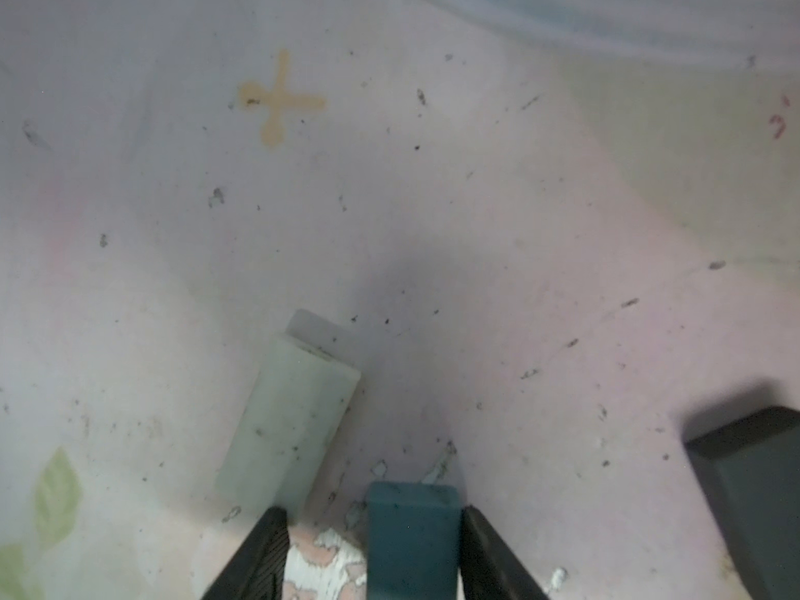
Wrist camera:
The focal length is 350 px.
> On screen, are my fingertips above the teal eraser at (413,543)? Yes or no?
yes
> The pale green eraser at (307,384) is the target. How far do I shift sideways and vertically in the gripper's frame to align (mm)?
left 18 mm, then up 30 mm
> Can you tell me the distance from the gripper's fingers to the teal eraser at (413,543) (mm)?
13 mm
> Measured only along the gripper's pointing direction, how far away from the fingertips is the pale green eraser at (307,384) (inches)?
0.4 in
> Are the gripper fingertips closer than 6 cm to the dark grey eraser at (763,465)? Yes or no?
no
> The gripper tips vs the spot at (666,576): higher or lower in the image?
higher
